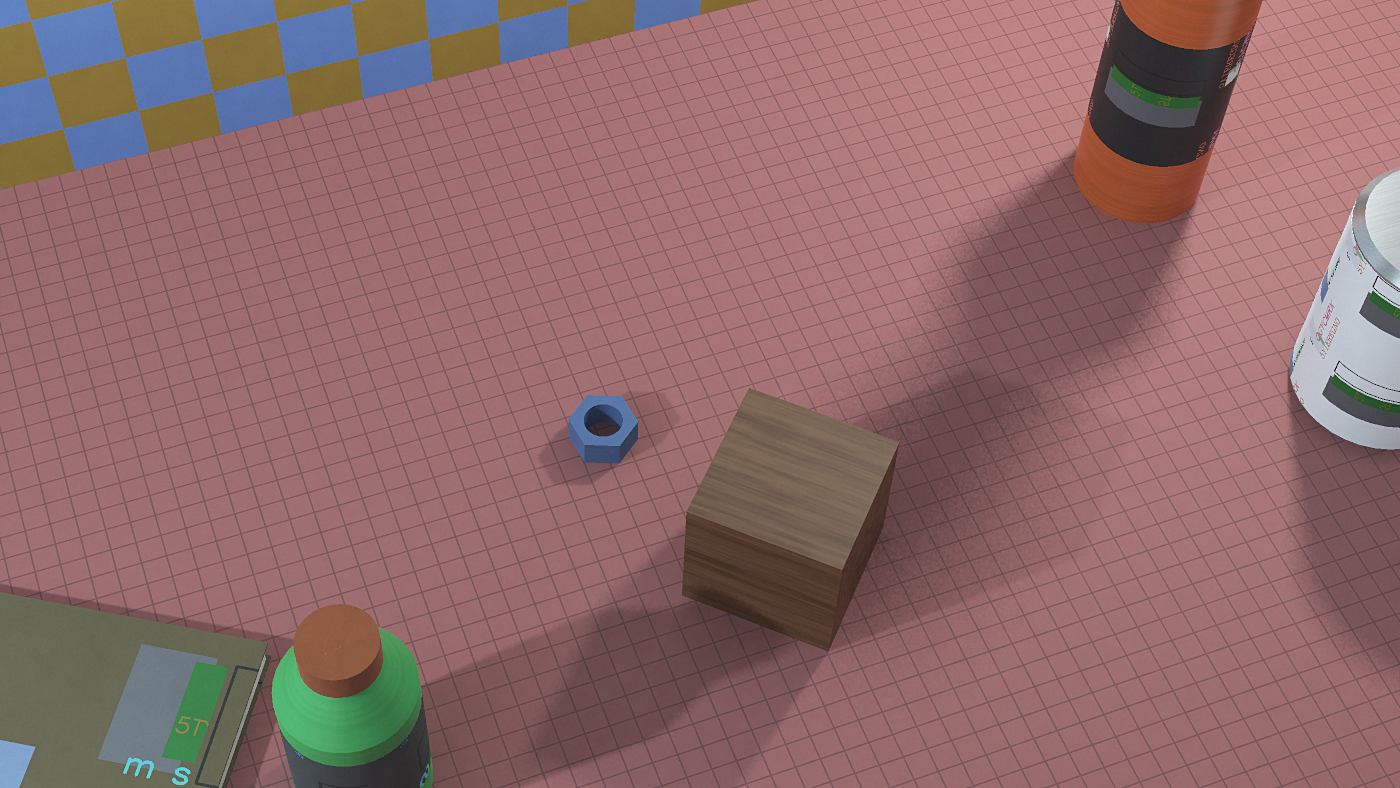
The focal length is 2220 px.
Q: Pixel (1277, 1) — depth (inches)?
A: 44.1 inches
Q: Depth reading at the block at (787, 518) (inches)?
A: 33.7 inches
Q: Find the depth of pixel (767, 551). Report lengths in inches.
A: 33.7 inches
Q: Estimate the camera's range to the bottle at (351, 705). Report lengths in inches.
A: 30.5 inches
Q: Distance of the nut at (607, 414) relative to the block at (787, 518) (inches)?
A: 5.0 inches
